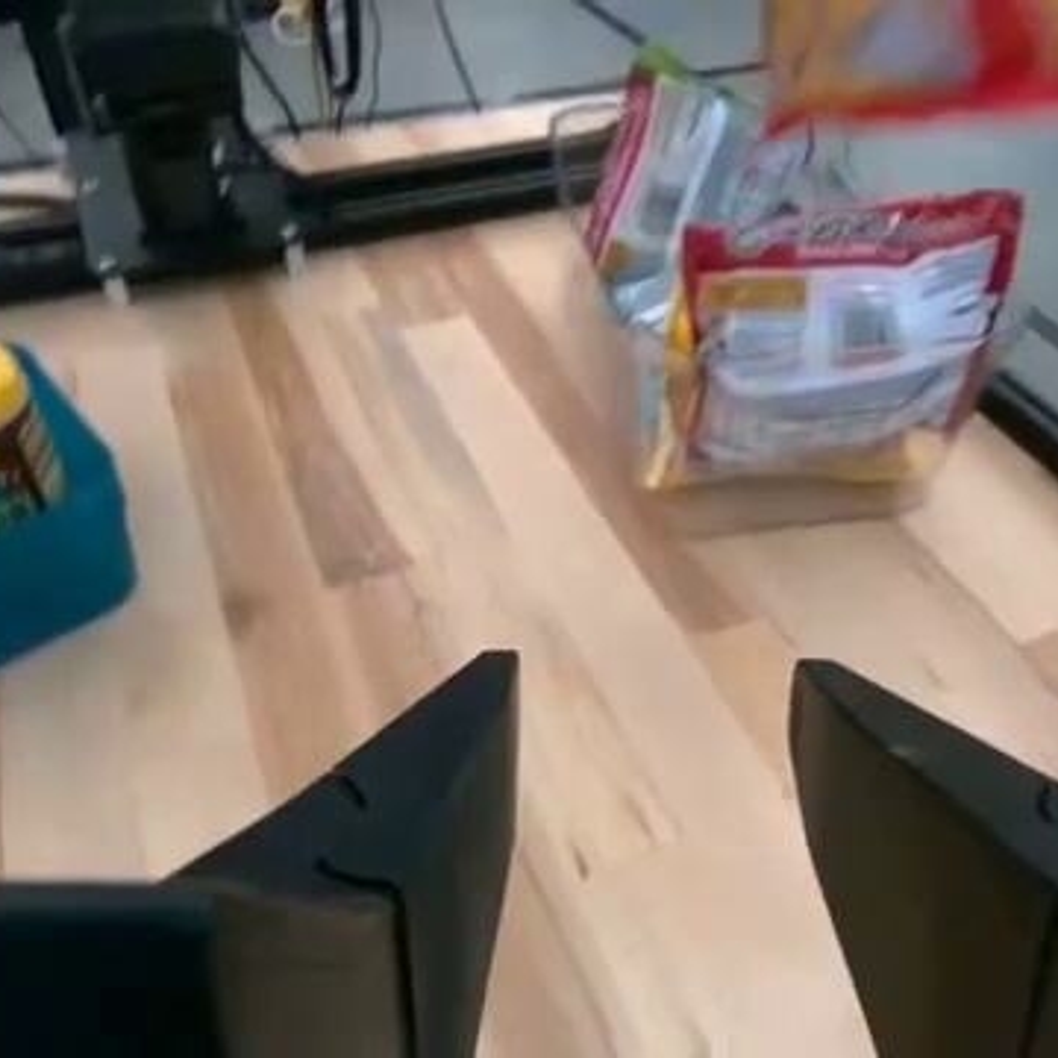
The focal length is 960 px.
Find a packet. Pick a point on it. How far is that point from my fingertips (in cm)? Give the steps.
Where the fingertips would meet: at (663, 696), depth: about 10.9 cm
Packet: at (841, 327), depth: about 37.4 cm
Forward = object depth - fingertip depth = 37.4 - 10.9 = 26.5 cm
Right of the fingertips: about 9.6 cm
Down from the fingertips: about -9.9 cm
Total distance = sqrt(forward^2 + right^2 + down^2) = sqrt(26.5^2 + 9.6^2 + (-9.9)^2) = 29.9 cm
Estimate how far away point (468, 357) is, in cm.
54.2
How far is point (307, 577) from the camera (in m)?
0.420
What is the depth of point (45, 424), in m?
0.363
